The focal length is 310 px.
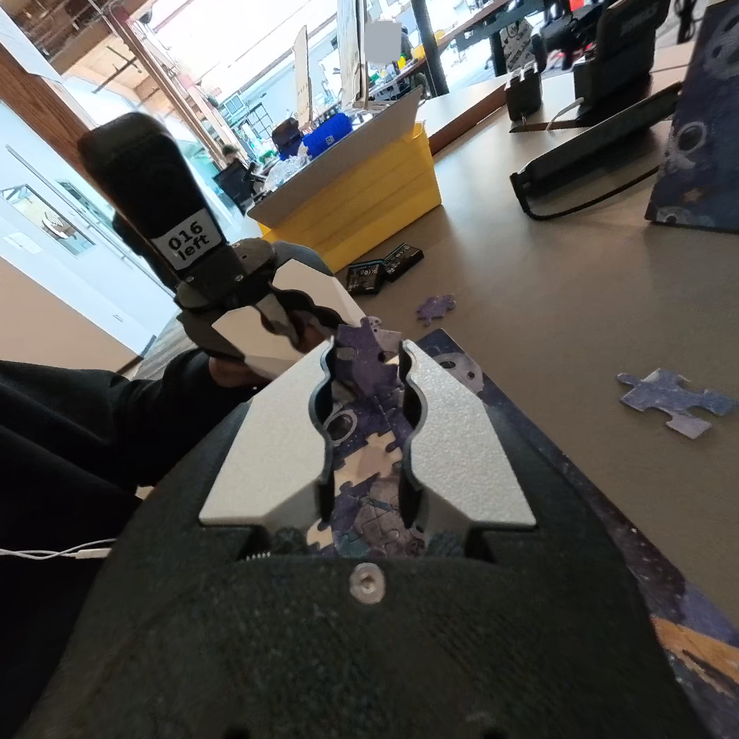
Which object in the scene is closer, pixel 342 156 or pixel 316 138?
pixel 342 156

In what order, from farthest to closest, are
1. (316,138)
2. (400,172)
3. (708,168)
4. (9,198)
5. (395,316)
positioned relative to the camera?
(9,198), (316,138), (400,172), (395,316), (708,168)

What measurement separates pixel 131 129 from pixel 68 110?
182.6cm

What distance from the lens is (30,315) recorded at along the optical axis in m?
2.909

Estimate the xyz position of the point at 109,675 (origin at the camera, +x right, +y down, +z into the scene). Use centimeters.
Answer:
(-3.4, 4.0, 4.1)

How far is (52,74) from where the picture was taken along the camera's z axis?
130.6 centimetres

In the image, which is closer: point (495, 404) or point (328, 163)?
point (495, 404)

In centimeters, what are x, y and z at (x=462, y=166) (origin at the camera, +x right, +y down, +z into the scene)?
(15.3, -33.7, 51.3)

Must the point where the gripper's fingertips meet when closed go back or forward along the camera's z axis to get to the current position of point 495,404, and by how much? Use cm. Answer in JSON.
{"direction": "forward", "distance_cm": 4.3}

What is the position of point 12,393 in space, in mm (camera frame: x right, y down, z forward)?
(-327, 22, 284)

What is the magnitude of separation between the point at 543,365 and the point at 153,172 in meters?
0.249

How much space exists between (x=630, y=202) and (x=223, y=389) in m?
0.402

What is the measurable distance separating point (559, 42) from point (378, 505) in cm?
300.4

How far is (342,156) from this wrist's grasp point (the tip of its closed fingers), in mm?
303

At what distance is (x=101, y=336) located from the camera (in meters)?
3.335

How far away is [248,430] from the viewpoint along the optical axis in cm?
8.4

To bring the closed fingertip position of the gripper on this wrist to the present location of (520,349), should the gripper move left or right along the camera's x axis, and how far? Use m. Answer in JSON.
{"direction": "right", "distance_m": 0.105}

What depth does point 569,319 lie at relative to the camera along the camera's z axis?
21.1 cm

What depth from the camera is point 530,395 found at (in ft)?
0.619

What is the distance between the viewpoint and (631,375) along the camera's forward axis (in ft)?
0.547

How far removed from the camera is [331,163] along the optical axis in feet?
1.155

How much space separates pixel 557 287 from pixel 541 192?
6.70 inches

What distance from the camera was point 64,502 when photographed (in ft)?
0.849

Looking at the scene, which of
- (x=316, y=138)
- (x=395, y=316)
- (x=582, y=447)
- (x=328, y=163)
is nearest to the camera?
(x=582, y=447)

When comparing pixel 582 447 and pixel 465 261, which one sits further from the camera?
pixel 465 261

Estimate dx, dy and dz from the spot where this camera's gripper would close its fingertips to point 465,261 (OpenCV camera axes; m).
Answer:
(0.099, -0.097, 0.167)

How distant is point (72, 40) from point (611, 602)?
6.686 m
